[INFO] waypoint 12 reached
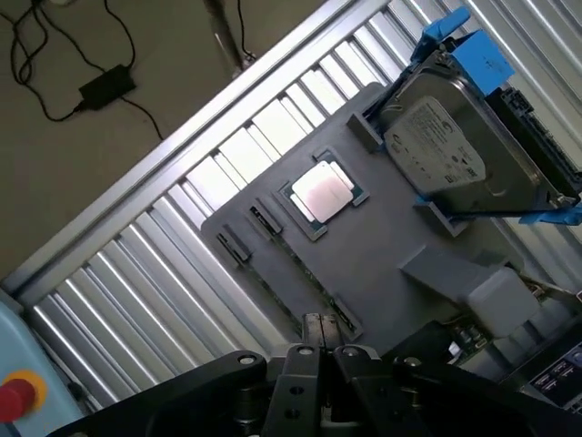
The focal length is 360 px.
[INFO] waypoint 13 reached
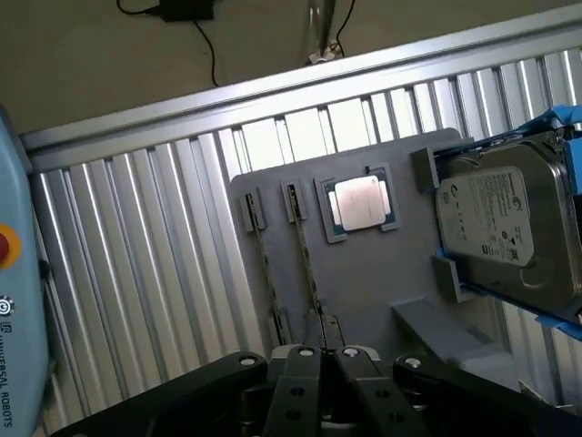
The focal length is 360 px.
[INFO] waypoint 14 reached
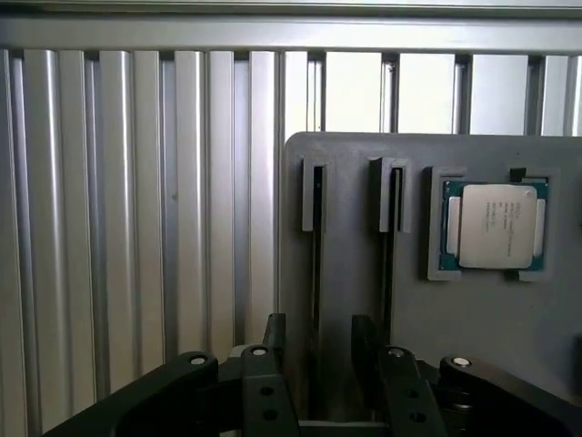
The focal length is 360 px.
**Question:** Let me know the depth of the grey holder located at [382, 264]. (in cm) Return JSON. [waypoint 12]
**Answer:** {"answer_cm": 31.9}

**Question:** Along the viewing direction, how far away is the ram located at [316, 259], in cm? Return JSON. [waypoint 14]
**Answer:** {"answer_cm": 19.2}

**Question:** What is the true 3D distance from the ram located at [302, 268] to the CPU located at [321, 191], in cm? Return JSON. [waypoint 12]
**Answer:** {"answer_cm": 7.0}

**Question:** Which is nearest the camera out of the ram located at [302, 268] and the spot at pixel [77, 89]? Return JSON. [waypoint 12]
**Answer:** {"answer": "ram located at [302, 268]"}

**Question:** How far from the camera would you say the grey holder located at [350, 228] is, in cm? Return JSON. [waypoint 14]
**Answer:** {"answer_cm": 19.0}

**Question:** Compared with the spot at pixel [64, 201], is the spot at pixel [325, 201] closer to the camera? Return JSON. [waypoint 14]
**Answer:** {"answer": true}

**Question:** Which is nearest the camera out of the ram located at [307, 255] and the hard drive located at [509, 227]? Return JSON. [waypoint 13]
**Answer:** {"answer": "hard drive"}

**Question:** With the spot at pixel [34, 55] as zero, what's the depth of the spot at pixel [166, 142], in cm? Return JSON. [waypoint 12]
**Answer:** {"answer_cm": -85.7}

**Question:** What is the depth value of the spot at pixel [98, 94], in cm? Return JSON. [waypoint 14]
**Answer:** {"answer_cm": 19.7}

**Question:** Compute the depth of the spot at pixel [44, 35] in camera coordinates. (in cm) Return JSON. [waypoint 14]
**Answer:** {"answer_cm": 19.2}

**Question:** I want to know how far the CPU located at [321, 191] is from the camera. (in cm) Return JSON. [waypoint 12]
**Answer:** {"answer_cm": 30.3}

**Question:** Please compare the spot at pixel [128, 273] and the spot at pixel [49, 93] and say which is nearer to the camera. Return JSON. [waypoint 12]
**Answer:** {"answer": "spot at pixel [128, 273]"}

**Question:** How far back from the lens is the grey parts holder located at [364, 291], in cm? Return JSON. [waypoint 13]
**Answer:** {"answer_cm": 32.0}

